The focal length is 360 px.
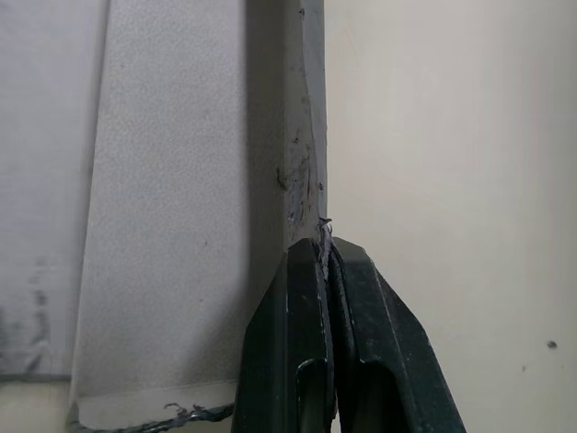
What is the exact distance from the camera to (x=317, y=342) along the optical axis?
0.198 feet

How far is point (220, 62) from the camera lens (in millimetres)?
114

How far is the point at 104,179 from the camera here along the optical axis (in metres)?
0.102

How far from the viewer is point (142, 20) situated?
0.387 feet

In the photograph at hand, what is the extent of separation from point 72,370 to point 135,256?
0.102ft

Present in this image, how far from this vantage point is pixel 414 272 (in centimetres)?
11.3

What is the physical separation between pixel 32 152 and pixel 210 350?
0.078 metres

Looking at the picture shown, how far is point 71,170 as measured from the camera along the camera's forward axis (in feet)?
0.341

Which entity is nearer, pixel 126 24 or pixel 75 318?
pixel 75 318

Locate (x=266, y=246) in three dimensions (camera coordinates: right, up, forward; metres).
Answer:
(-0.006, -0.009, 0.105)

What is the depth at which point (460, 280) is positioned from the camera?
11.3cm

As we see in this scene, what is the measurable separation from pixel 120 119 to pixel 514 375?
5.51 inches

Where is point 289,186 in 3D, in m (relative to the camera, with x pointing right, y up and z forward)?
(0.000, 0.009, 0.107)

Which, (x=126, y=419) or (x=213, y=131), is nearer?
(x=126, y=419)

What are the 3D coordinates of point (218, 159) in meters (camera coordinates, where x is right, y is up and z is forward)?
(-0.021, 0.017, 0.108)

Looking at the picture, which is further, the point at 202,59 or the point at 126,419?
the point at 202,59

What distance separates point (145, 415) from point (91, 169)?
0.222 feet

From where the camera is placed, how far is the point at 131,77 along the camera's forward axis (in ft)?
0.371

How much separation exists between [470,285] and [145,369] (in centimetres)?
9.6

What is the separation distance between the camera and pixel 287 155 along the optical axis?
11.0 cm
